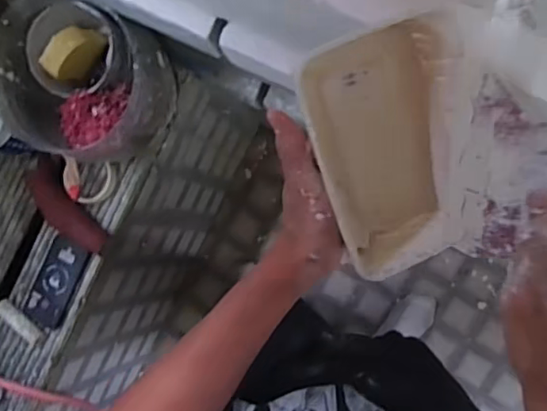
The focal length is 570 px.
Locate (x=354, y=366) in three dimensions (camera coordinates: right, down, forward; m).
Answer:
(0.078, 0.154, 0.542)

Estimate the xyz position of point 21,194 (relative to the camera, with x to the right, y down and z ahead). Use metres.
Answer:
(-0.474, -0.019, 1.093)

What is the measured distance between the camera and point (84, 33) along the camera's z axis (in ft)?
2.983

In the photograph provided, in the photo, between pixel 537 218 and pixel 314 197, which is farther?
pixel 314 197

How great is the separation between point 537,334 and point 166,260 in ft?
3.661

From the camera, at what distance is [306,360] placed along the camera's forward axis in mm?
539

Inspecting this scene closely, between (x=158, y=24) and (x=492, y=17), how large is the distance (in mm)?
506

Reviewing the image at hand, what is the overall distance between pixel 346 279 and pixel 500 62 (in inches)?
42.43

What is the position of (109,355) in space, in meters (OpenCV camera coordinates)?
(-0.358, 0.327, 1.243)

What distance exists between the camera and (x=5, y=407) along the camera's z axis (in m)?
1.041

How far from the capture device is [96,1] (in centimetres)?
84.5

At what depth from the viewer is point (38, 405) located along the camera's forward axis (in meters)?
1.062

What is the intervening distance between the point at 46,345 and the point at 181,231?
16.29 inches

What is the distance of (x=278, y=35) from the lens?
763mm

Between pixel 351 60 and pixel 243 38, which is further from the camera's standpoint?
pixel 243 38

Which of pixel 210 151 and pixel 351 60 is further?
pixel 210 151

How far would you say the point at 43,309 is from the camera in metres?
1.048

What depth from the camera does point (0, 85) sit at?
90.5 cm

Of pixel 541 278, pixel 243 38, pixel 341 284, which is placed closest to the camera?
pixel 541 278

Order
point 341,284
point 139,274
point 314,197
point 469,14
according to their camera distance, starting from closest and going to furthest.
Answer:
point 314,197, point 469,14, point 139,274, point 341,284

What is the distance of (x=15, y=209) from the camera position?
3.615ft

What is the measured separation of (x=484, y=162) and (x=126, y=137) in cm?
68.6

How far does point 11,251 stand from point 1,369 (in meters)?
0.219
